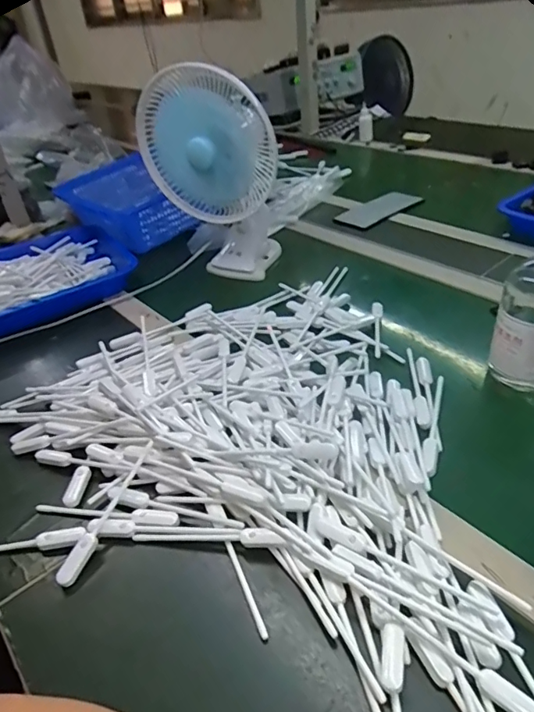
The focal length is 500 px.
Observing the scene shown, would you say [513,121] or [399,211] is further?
[513,121]

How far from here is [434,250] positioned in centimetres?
94.3

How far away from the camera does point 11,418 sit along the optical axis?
592mm

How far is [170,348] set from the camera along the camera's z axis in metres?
0.65

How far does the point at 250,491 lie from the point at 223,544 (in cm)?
5.0

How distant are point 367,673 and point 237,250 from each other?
65.9cm

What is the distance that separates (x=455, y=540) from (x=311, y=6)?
4.748ft

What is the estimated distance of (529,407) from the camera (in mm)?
587

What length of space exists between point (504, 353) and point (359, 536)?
27.6 centimetres

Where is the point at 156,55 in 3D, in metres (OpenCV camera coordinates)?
(-0.481, -1.306, 2.172)

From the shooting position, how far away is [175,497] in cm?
46.7

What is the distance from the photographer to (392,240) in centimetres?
96.1

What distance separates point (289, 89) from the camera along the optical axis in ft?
5.08

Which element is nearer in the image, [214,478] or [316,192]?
[214,478]

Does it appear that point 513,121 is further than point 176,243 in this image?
Yes

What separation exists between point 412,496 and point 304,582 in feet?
0.41

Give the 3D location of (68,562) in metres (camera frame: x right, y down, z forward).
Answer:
(-0.169, 0.176, 0.424)

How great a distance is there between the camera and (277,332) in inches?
26.23

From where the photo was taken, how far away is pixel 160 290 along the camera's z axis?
0.84 metres

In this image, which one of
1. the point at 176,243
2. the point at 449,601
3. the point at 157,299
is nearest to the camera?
the point at 449,601

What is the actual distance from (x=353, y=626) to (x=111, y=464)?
27.7 centimetres

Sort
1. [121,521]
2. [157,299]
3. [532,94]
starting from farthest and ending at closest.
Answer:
[532,94], [157,299], [121,521]

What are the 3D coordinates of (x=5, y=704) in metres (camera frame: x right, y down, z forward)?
(-0.153, 0.203, 0.291)
